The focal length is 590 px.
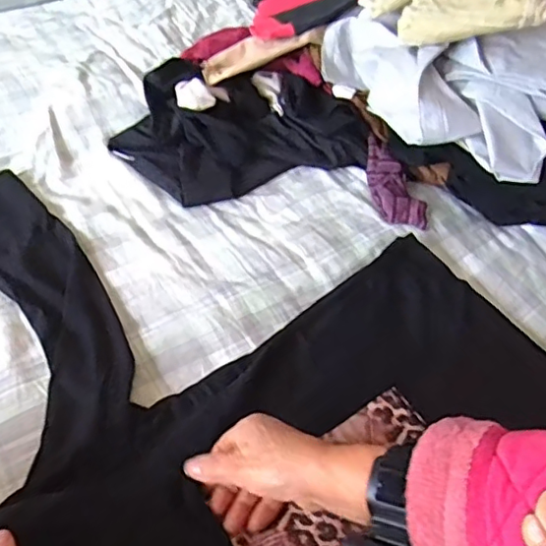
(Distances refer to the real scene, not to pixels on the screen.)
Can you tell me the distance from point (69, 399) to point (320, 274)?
29.2cm

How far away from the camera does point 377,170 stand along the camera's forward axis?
2.615ft

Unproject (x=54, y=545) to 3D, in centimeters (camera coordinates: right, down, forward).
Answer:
(-16.0, 20.0, 45.2)

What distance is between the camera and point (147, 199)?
2.449 feet

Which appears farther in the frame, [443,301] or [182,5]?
[182,5]

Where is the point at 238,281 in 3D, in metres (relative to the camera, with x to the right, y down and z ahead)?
(-0.038, 0.009, 0.657)

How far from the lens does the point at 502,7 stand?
0.693 meters

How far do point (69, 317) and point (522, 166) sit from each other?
1.781ft

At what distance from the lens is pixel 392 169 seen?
2.598 ft

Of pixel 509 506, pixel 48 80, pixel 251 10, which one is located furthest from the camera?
pixel 251 10

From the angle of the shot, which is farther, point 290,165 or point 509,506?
point 290,165

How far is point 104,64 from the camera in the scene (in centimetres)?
97.7

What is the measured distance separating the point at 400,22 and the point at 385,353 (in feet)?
1.458

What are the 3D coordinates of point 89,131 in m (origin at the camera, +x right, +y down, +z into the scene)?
(-0.267, -0.206, 0.847)

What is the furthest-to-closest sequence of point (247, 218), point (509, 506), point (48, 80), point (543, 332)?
point (48, 80) → point (247, 218) → point (543, 332) → point (509, 506)

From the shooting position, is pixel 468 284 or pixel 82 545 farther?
pixel 468 284

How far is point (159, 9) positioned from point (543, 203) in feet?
2.712

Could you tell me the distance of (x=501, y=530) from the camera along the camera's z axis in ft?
1.127

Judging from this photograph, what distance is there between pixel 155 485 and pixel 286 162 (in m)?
0.461

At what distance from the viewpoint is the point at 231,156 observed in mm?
782

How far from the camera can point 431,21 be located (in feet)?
2.400

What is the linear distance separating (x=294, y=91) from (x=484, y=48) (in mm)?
268

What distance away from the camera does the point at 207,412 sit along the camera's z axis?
1.777 ft
